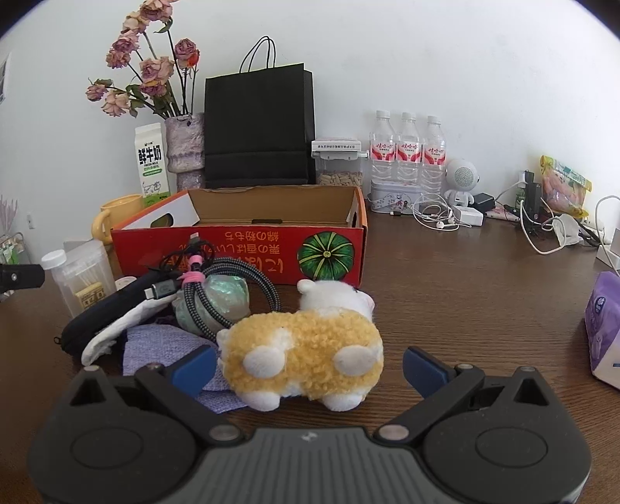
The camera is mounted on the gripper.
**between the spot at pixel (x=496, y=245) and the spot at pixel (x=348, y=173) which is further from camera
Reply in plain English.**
Of the pair the spot at pixel (x=496, y=245) and the spot at pixel (x=348, y=173), the one farther out is the spot at pixel (x=348, y=173).

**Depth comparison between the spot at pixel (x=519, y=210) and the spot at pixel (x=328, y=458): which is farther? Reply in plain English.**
Seen from the camera, of the spot at pixel (x=519, y=210) and the spot at pixel (x=328, y=458) the further one is the spot at pixel (x=519, y=210).

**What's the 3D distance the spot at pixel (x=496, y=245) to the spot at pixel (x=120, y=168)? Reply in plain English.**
The distance from the spot at pixel (x=496, y=245) to the spot at pixel (x=120, y=168) is 1100mm.

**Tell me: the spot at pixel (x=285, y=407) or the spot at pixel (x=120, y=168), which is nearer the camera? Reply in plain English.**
Out of the spot at pixel (x=285, y=407) and the spot at pixel (x=120, y=168), closest to the camera is the spot at pixel (x=285, y=407).

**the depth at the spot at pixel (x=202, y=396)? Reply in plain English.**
From the lens, the spot at pixel (x=202, y=396) is about 179mm away.

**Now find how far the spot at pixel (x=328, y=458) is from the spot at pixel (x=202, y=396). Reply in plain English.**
The 3D distance between the spot at pixel (x=202, y=396) and the spot at pixel (x=328, y=458) comes to 159mm.

